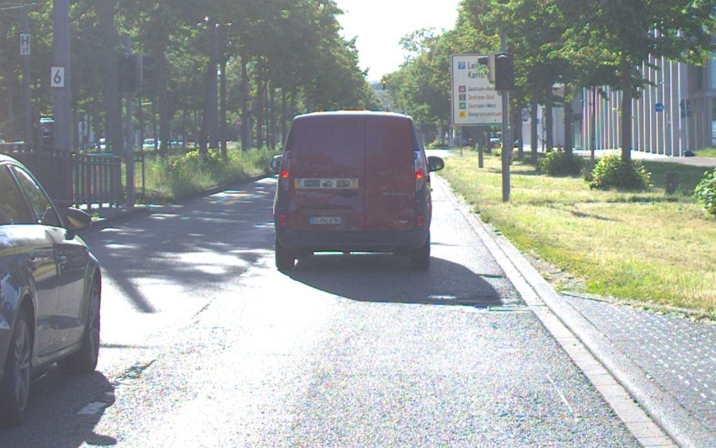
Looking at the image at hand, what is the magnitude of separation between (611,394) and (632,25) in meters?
41.7

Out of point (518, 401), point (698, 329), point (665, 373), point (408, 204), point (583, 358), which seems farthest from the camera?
point (408, 204)

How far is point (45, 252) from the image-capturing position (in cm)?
1171

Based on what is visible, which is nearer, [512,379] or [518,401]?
[518,401]

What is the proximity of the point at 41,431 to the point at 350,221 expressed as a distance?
12406mm

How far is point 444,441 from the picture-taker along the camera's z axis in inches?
444

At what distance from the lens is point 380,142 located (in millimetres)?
23797

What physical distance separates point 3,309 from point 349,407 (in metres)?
3.07

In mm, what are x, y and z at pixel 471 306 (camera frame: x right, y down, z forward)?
(1072, 770, 20790)

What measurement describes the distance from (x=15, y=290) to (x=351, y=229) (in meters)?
13.4

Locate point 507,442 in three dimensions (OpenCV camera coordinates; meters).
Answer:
(0.76, 1.10, 11.27)

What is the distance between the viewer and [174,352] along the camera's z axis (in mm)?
15959

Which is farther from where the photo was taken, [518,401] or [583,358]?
[583,358]

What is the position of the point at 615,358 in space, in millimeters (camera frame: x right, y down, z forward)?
(1784, 923, 15289)

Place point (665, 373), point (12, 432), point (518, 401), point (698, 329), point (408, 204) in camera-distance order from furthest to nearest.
point (408, 204) → point (698, 329) → point (665, 373) → point (518, 401) → point (12, 432)

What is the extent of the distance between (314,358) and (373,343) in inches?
51.2

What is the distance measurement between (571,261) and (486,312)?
5.89 m

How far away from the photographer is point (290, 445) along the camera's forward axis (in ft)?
36.5

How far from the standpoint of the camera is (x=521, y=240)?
105 ft

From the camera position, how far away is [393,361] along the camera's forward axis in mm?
15414

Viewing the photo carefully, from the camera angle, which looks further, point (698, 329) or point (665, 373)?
point (698, 329)

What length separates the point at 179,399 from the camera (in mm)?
13037

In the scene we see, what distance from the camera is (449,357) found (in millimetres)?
15689
